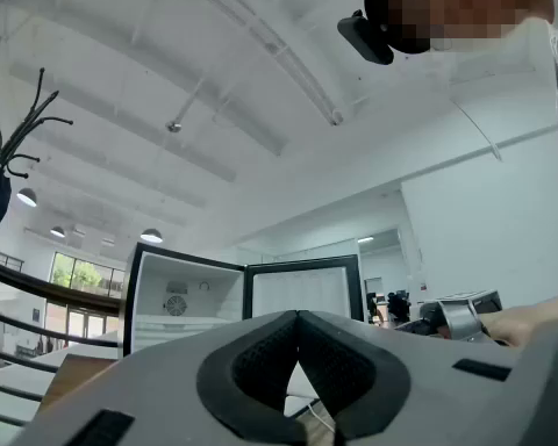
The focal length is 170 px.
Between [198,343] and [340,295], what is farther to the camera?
[340,295]

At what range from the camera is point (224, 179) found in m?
4.035

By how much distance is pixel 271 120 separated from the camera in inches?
113.69

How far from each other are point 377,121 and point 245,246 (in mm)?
3602

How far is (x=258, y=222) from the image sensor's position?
346.5 cm

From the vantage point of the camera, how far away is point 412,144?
178.8 cm

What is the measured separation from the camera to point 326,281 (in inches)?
22.50

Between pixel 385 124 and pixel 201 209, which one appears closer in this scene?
pixel 385 124

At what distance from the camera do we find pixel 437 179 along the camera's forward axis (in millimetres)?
1592

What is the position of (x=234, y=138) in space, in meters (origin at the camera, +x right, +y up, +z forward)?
(-0.886, 1.638, 3.224)

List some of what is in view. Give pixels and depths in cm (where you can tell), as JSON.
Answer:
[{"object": "fridge", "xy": [185, 297], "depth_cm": 74.8}, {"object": "coat stand", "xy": [1, 159]}]

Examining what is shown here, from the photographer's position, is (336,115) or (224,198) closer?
(336,115)

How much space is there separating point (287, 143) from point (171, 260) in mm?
3330

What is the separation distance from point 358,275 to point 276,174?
3196 millimetres

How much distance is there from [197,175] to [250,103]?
85.20 inches

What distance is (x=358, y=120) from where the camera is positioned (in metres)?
2.484

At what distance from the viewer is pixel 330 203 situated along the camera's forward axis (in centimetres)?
248.7

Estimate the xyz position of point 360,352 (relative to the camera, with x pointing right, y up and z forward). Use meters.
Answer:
(0.032, -0.052, 0.055)
